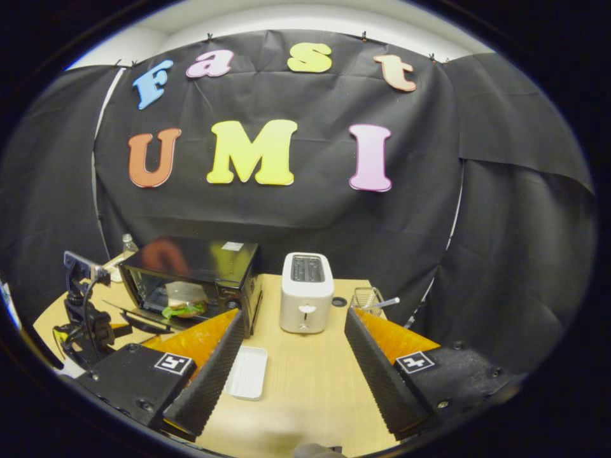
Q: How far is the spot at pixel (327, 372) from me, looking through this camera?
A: approx. 13.7 inches
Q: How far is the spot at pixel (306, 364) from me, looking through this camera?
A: approx. 14.6 inches
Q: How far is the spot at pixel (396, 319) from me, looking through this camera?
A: approx. 37.3 inches
